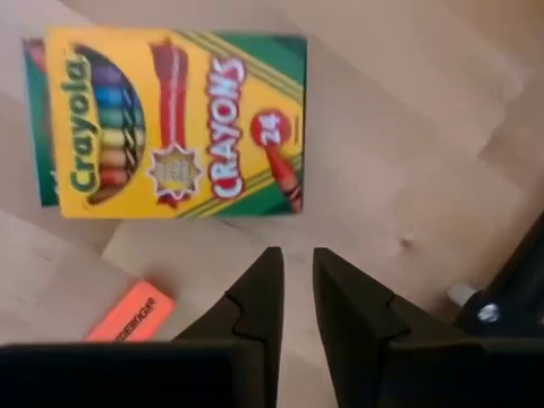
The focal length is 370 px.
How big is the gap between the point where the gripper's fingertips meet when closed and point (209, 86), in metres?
0.076

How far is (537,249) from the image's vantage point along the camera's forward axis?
194 mm

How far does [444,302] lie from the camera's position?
203 millimetres

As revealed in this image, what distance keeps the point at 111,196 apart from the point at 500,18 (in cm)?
19.4

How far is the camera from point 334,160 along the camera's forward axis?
0.179 m

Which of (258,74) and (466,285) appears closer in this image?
(258,74)

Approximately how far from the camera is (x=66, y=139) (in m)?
0.134

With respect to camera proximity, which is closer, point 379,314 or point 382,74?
point 379,314

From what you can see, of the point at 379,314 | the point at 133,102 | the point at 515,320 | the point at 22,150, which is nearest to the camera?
the point at 379,314

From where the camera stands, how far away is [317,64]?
0.553 feet

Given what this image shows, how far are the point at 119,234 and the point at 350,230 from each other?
0.113m

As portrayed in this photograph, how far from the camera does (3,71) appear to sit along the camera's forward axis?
15.2 cm

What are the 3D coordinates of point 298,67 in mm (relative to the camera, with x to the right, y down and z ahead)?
(10, -53, 142)

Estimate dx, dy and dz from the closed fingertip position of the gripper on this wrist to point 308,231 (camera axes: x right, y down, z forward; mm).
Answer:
(9, -5, 75)

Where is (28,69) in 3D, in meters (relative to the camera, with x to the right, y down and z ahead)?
(-0.103, -0.057, 0.153)

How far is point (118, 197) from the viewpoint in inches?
5.56

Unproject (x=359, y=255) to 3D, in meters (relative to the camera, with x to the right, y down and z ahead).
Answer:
(0.045, 0.027, 0.191)

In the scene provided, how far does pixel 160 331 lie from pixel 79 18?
0.148m

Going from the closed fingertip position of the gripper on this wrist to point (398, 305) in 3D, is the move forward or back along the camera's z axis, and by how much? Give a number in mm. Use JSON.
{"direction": "back", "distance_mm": 38}

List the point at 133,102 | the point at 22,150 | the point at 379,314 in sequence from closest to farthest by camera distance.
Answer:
1. the point at 379,314
2. the point at 133,102
3. the point at 22,150

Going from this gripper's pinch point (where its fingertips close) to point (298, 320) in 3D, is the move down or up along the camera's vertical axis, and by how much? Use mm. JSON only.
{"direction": "down", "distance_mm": 43}

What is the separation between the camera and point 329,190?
182mm

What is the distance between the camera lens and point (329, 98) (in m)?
0.172

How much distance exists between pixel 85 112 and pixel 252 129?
6.1 centimetres

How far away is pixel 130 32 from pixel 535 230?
0.217m

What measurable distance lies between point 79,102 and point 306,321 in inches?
5.76

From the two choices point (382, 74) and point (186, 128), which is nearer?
point (186, 128)
